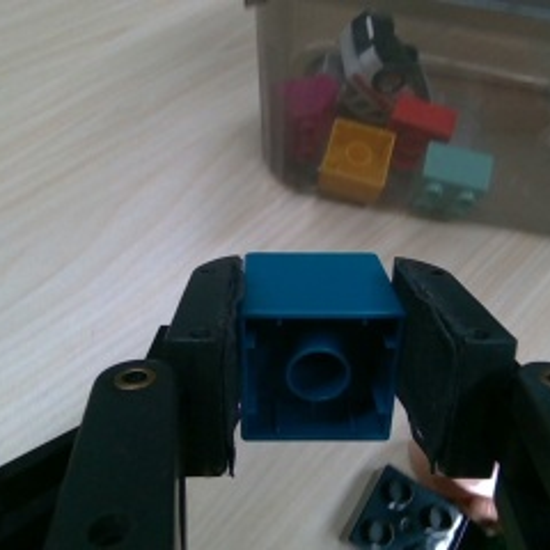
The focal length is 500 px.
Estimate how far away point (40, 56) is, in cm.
30.7
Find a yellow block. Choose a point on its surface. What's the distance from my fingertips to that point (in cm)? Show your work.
Where the fingertips would meet: pixel (319, 303), depth ~ 11.2 cm
Yellow block: pixel (354, 168), depth ~ 23.8 cm
Forward = object depth - fingertip depth = 23.8 - 11.2 = 12.6 cm
Right of the fingertips ~ 2.9 cm
Down from the fingertips ~ -5.7 cm
Straight-line distance = sqrt(forward**2 + right**2 + down**2) = sqrt(12.6**2 + 2.9**2 + (-5.7)**2) = 14.1 cm
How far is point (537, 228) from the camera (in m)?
0.258
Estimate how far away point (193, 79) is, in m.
0.305
